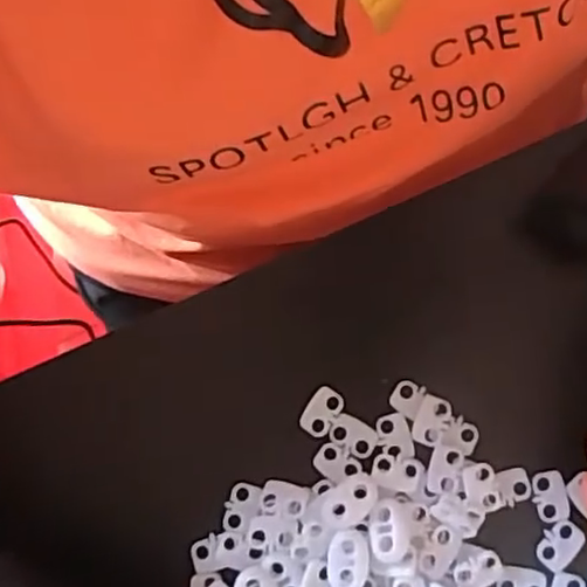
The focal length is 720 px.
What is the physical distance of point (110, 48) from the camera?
20.8 cm

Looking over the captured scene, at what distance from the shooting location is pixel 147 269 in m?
0.422

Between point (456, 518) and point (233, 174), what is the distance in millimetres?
152

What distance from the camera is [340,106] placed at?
24.0cm

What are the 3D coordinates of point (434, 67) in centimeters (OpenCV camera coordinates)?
(4.8, -7.8, 23.6)

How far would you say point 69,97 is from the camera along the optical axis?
217 millimetres

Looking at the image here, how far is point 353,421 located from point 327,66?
5.43 inches

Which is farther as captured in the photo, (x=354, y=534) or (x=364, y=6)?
(x=354, y=534)

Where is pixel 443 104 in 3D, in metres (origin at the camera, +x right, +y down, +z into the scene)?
(0.054, -0.069, 0.249)

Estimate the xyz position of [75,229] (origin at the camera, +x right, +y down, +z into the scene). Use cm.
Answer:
(-12.0, -3.8, 42.7)

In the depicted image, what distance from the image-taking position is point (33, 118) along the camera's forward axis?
23.3cm

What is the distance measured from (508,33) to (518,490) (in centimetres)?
17.1

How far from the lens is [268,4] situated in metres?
0.199

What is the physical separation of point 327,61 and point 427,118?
0.050 meters

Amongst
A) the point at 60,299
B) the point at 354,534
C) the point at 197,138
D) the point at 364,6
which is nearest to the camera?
the point at 364,6

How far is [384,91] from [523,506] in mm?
166

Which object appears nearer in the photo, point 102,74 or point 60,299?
point 102,74

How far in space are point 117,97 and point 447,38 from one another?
10.5 cm

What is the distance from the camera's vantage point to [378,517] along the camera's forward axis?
0.276m

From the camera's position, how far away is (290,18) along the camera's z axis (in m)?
0.202

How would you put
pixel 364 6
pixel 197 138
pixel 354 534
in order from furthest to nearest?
pixel 354 534 > pixel 197 138 > pixel 364 6

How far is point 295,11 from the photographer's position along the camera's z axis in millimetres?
201
